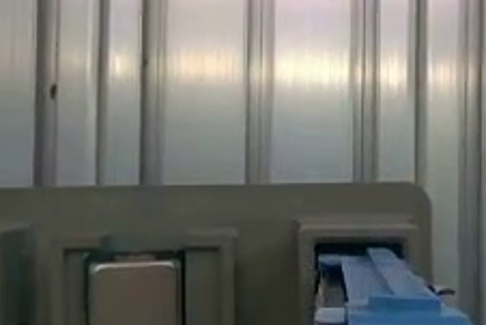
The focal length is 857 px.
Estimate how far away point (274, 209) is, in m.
0.312
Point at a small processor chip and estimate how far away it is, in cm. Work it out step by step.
Location: (136, 304)
Opposite edges: (86, 303), (181, 303)
Size in pixels = 181 - 86 = 95 px
Physical size ≈ 3.3 cm
Distance from the camera = focal length · physical size / size in pixels = 857 · 3.3 / 95 = 29.8 cm
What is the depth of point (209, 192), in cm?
31.2
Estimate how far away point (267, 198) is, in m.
0.312
